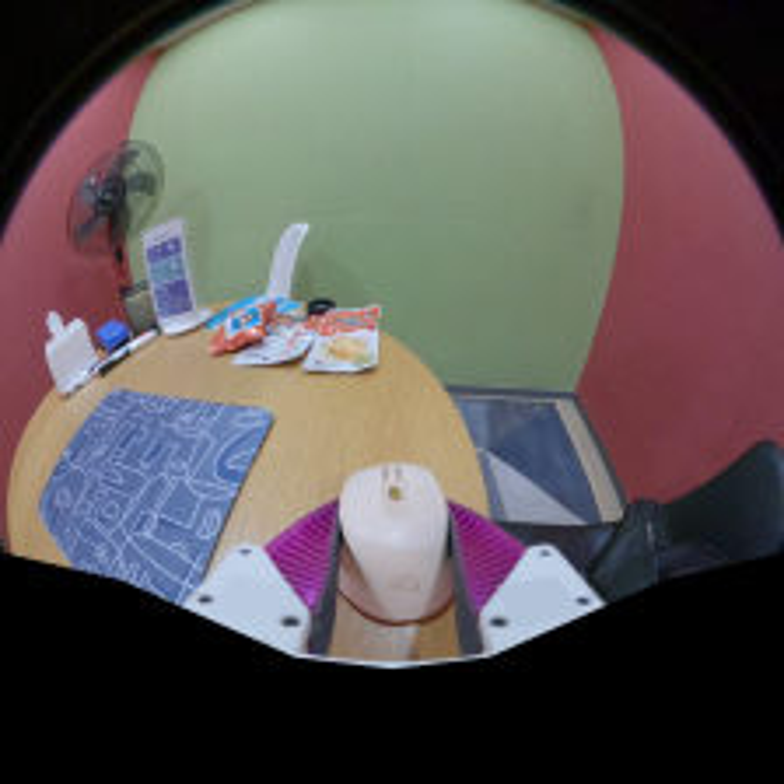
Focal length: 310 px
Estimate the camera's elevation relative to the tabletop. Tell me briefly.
The camera is at 193 mm.
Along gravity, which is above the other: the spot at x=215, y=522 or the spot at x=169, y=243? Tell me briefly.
The spot at x=169, y=243 is higher.
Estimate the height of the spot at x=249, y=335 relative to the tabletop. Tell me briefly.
Its height is 21 mm.
